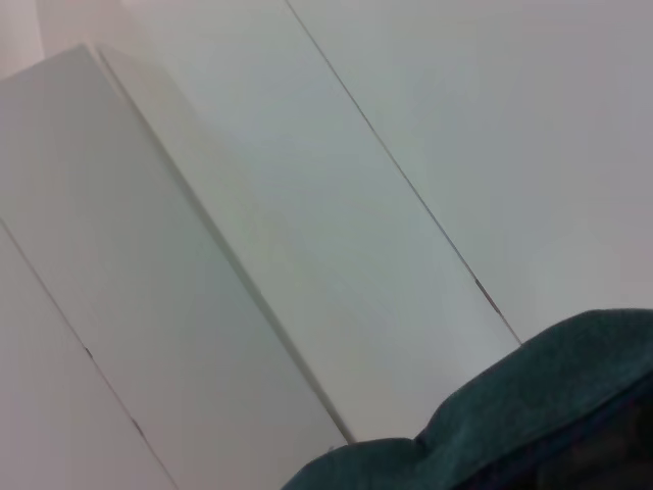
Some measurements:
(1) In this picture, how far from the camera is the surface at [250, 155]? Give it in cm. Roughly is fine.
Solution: ~94 cm
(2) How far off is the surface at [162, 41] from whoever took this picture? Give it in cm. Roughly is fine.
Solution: ~96 cm
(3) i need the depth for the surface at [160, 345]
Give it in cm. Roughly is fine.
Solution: ~135 cm
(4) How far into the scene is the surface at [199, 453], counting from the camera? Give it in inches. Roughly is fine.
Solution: ~52 in
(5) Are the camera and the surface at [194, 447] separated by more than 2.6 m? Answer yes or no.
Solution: no
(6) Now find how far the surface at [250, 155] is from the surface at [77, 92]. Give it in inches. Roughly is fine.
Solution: ~28 in
